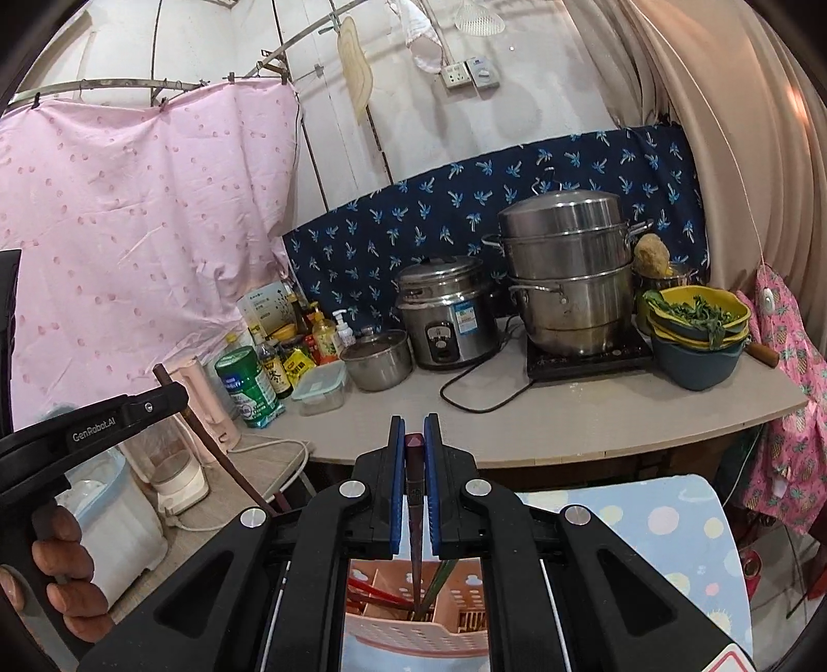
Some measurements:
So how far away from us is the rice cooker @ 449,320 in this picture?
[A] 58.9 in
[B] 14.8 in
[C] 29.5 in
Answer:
[C]
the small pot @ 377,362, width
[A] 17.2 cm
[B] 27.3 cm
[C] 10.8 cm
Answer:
[A]
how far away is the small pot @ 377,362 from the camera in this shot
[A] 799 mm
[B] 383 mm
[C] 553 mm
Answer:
[A]
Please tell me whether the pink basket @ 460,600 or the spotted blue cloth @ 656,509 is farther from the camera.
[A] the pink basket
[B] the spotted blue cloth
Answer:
[B]
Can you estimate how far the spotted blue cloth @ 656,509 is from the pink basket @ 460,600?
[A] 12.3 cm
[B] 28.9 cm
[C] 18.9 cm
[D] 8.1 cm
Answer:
[B]
